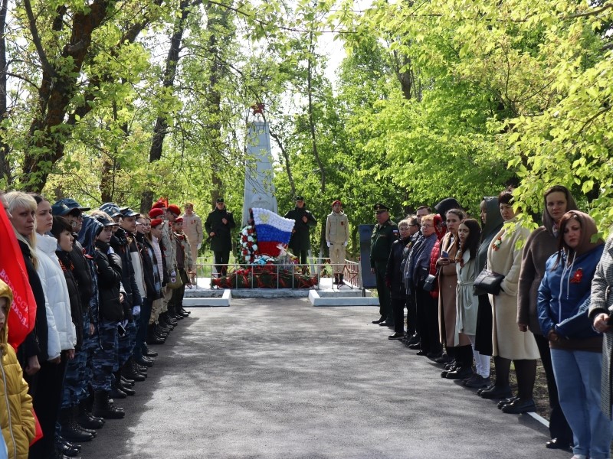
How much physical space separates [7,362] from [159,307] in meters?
9.15

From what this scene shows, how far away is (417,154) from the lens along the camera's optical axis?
25516 millimetres

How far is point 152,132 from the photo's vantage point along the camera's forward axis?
20.0 meters

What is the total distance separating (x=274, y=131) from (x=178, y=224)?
27.2 ft

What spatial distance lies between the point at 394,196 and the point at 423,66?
16975 mm

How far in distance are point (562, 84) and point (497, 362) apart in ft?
9.35

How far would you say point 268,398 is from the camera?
9.69 metres

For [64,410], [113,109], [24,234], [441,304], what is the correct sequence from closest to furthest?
[24,234] < [64,410] < [441,304] < [113,109]

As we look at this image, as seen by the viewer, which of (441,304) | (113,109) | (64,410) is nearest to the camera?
(64,410)

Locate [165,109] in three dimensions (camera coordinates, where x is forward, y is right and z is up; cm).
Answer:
(1584, -239, 205)

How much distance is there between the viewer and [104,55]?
45.8ft

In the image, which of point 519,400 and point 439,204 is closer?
point 519,400

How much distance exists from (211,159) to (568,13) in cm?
1018

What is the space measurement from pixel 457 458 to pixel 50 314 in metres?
3.16

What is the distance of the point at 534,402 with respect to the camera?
30.0 feet

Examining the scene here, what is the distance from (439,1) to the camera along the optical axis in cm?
1037

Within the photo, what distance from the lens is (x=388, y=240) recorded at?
17188 millimetres

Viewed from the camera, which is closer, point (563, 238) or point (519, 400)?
point (563, 238)

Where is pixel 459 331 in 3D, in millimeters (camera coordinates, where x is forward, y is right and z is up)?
(10422, 1706, -1142)

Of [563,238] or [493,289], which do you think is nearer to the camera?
[563,238]

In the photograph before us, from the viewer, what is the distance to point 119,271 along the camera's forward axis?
899cm

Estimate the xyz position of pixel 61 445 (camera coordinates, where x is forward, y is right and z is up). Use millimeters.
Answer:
(7137, -1871, -1655)

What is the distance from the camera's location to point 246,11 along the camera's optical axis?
46.8 feet
